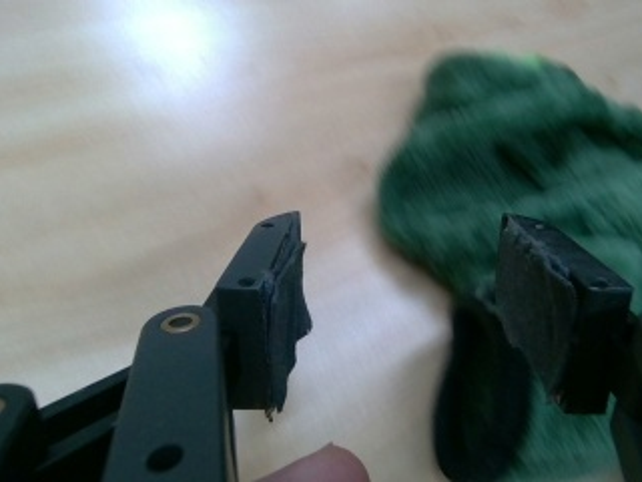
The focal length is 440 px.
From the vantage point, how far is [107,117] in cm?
16.5

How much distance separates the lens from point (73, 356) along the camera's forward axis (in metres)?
0.123

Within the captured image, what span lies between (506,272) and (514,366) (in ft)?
0.091

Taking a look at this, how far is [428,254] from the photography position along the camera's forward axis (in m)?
0.148

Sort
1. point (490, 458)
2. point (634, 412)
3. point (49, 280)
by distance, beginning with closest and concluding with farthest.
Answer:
point (634, 412) < point (490, 458) < point (49, 280)

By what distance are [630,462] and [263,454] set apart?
0.282ft

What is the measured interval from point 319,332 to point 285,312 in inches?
1.99

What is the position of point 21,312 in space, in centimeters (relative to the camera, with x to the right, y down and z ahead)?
(-8.2, 2.0, 12.7)

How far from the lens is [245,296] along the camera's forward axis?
0.240 feet

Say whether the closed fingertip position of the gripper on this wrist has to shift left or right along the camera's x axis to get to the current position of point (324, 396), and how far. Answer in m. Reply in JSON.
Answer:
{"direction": "left", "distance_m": 0.018}

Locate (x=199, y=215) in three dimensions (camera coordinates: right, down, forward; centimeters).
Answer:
(-4.0, -0.8, 15.0)

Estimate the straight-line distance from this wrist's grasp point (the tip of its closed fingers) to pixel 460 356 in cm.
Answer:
4.3

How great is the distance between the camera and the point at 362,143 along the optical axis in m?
0.177

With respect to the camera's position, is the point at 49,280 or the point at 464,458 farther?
the point at 49,280

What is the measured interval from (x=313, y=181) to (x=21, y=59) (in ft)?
0.395

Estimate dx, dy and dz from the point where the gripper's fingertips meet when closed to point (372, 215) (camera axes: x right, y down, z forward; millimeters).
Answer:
(0, -11, 50)

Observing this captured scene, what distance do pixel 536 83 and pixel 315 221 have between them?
0.107 metres

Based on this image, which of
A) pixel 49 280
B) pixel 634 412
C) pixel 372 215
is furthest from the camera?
pixel 372 215

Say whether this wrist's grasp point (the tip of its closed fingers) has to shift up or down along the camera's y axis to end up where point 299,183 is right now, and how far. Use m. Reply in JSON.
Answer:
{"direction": "up", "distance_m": 0.023}

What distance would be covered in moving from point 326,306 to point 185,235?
5.1cm

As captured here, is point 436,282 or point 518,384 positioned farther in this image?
point 436,282

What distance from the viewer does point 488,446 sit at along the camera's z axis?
10.2cm

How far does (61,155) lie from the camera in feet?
0.506

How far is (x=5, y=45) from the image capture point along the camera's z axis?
17.6 centimetres

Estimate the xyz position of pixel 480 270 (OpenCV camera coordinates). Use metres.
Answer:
(0.053, 0.010, 0.141)

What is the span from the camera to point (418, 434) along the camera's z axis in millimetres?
123

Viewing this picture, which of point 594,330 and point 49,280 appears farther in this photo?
point 49,280
